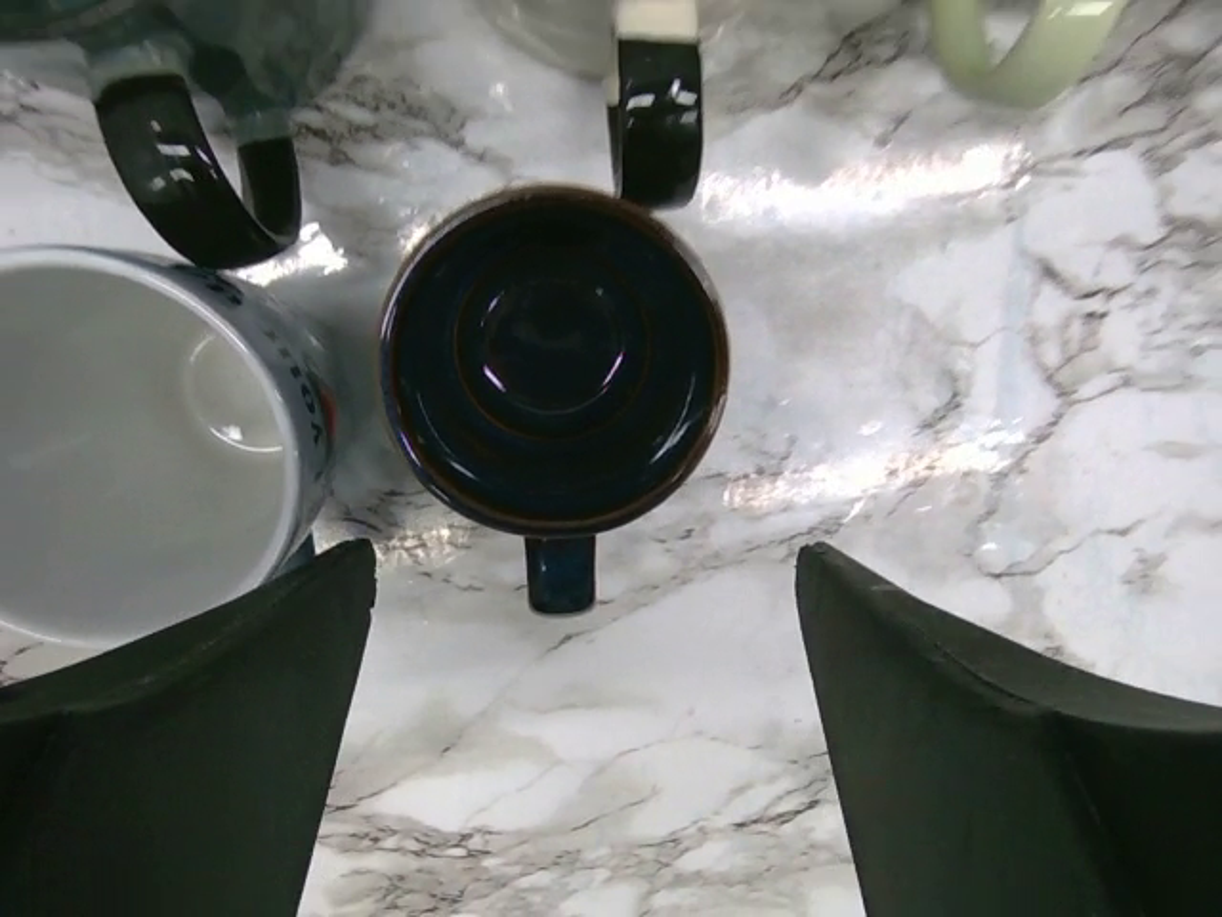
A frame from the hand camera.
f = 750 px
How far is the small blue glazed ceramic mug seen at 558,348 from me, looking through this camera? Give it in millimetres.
196 millimetres.
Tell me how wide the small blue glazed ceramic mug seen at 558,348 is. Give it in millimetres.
63 millimetres.
